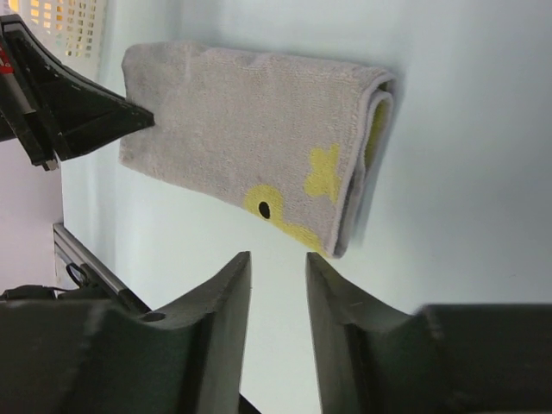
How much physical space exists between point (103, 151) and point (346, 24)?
0.432 metres

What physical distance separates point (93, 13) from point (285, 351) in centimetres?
48.5

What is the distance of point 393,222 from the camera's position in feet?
0.705

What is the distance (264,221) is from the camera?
0.294m

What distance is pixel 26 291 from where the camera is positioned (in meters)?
0.512

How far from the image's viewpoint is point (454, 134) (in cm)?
18.5

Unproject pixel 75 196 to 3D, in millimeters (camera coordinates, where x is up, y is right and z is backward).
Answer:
(15, -374, -636)

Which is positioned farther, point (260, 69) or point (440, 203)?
point (260, 69)

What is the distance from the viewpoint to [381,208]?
21.9cm

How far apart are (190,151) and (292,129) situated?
4.67 inches

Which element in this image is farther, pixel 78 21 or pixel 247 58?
pixel 78 21

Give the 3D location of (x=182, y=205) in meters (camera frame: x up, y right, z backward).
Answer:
(-0.001, -0.105, -0.383)

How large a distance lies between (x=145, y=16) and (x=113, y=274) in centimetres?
39.9

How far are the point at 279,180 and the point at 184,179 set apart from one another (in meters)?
0.117

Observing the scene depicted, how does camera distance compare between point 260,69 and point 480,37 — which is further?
point 260,69

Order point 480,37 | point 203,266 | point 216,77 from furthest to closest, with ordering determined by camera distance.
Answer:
point 203,266 → point 216,77 → point 480,37

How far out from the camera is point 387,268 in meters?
0.222

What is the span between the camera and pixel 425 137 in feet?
0.642

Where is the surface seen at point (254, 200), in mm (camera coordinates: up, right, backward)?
(4, -17, -272)

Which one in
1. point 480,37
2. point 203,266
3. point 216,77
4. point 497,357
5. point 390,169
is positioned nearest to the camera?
point 497,357

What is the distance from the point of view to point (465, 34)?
176 millimetres

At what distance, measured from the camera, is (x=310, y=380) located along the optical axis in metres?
0.281

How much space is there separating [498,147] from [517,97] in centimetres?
2.4
